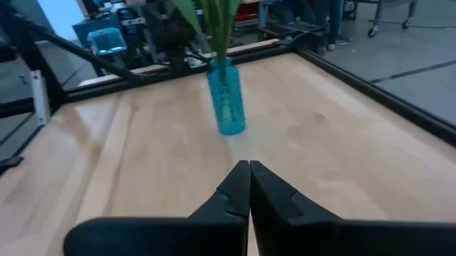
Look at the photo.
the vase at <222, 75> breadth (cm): 4.9
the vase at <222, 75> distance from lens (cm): 37.1
